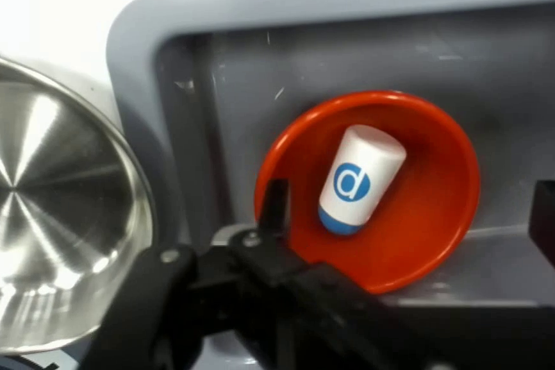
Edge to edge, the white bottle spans 1.1 inches.
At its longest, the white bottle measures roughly 2.3 inches.
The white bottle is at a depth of 8.7 inches.
